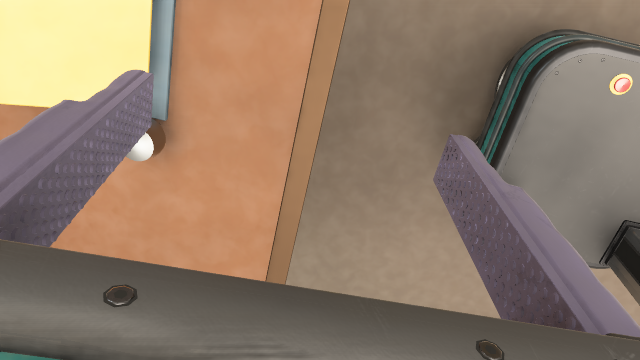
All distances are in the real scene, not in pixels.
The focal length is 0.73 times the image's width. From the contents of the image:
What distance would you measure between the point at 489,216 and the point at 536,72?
104.1cm

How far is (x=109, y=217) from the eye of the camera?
0.665 m

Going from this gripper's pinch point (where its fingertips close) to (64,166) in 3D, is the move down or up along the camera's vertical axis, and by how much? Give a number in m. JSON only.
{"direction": "down", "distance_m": 0.019}

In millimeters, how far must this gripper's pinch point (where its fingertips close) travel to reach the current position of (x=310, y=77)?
357

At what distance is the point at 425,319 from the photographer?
0.080 meters

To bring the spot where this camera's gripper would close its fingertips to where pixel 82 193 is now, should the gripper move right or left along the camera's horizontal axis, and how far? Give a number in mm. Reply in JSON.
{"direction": "left", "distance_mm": 62}

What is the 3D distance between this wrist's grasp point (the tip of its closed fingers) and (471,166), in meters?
0.073

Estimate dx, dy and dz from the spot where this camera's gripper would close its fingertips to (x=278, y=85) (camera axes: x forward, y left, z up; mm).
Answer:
(353, 41, 90)

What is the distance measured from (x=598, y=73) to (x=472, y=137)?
16.50 inches

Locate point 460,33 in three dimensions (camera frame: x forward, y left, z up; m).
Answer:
(1.293, -0.387, 0.403)

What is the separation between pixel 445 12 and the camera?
127.2cm

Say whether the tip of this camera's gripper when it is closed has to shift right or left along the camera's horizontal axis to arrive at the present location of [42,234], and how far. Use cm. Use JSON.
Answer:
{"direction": "left", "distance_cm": 6.3}

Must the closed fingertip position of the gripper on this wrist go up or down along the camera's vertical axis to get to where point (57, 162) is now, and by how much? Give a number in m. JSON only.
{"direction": "down", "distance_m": 0.018}

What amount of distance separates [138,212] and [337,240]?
103.0cm

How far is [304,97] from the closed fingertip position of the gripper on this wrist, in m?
0.363

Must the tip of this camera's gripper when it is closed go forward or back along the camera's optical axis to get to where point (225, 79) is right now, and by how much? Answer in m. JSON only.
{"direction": "forward", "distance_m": 0.355}

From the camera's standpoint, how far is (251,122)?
58.4cm

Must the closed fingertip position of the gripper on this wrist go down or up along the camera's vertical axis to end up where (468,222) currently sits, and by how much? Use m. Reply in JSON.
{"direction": "down", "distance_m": 0.038}

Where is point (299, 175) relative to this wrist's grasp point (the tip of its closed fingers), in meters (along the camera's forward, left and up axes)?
(0.401, 0.018, -0.016)

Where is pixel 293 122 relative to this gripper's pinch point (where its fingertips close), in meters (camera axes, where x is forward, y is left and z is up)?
(0.372, 0.025, 0.049)
